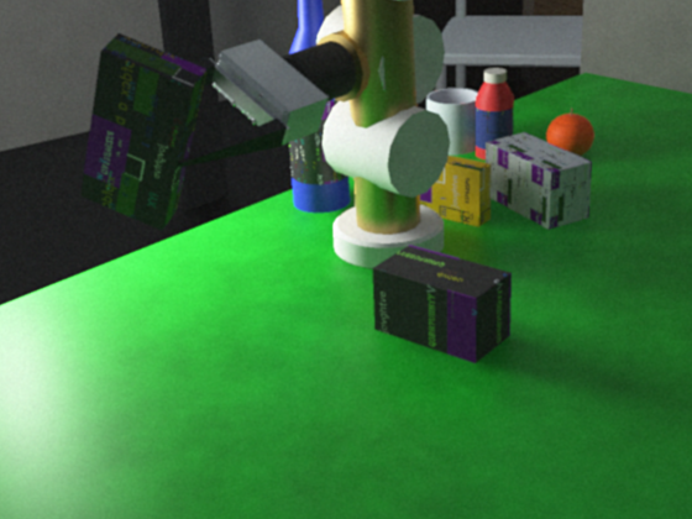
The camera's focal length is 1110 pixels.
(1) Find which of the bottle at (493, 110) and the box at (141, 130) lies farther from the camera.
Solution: The bottle is more distant.
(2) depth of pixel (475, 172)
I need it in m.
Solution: Around 1.37 meters.
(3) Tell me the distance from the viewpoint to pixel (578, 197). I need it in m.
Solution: It's about 1.39 meters away.
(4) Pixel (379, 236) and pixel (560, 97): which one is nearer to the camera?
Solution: Should be pixel (379, 236).
